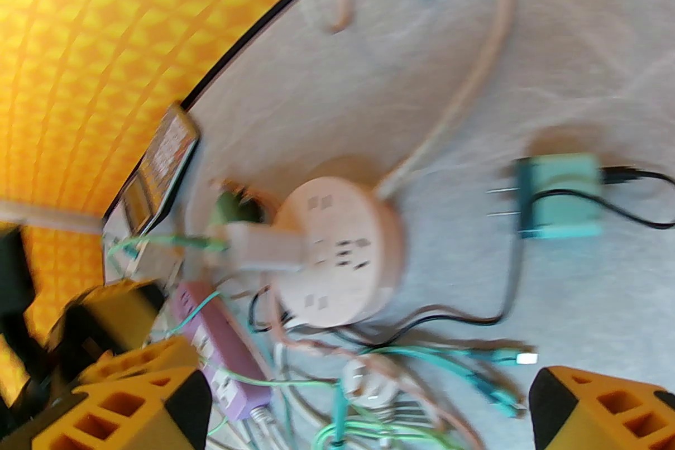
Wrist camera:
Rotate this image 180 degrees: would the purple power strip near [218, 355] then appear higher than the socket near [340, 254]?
Yes.

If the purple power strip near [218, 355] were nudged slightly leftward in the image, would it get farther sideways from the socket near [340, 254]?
Yes.

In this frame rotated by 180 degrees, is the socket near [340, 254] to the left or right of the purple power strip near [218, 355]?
Left.

